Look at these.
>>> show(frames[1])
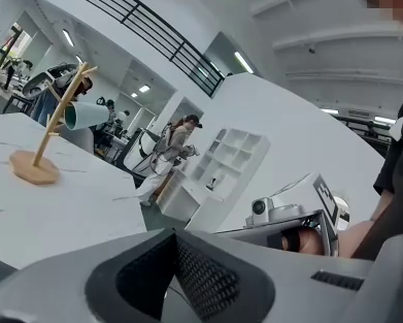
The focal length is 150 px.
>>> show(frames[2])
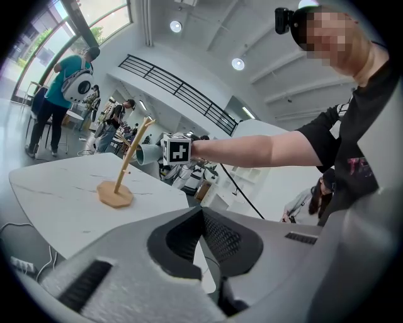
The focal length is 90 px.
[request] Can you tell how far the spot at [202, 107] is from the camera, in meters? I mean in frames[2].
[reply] 3.7
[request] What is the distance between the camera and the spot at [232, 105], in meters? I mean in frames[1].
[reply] 3.4
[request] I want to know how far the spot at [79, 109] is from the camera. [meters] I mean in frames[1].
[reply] 0.3
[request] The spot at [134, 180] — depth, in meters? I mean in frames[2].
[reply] 0.5
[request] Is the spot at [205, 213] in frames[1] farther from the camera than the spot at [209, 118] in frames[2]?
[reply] no
